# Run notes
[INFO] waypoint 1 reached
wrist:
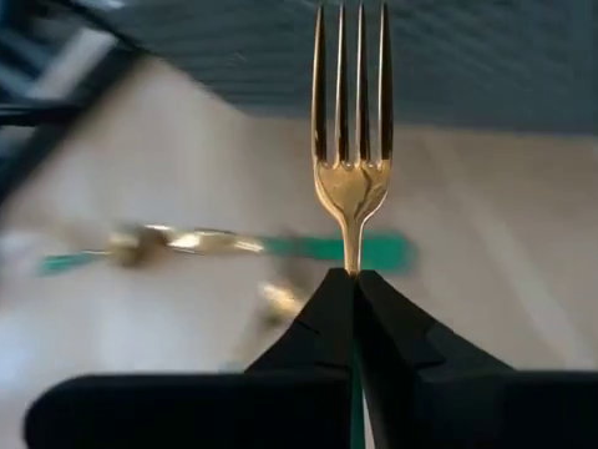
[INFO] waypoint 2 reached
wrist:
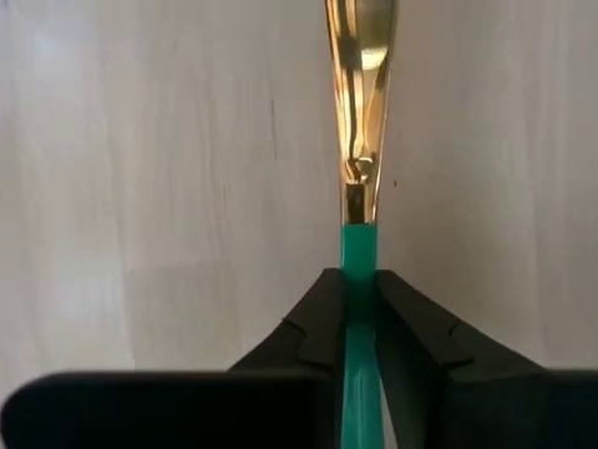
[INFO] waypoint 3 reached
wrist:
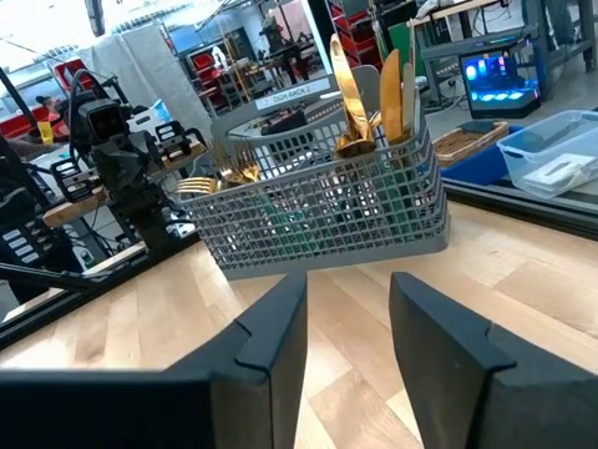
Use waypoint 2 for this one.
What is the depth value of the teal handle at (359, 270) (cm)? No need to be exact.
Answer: 10
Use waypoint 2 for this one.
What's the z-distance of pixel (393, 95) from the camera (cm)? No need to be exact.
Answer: 12
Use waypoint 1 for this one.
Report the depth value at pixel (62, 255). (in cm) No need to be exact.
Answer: 46
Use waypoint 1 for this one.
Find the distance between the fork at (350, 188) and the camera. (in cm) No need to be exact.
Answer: 11
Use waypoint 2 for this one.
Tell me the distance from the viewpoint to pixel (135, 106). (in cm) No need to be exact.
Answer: 14
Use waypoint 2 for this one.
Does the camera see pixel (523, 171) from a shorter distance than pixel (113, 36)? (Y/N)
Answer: Y
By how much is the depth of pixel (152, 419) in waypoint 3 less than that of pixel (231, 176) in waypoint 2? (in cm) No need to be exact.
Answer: 10
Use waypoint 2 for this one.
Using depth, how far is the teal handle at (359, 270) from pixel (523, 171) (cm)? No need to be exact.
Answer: 5
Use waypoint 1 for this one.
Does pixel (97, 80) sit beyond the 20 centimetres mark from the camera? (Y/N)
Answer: Y
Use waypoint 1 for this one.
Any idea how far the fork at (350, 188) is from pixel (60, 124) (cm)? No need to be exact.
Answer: 53
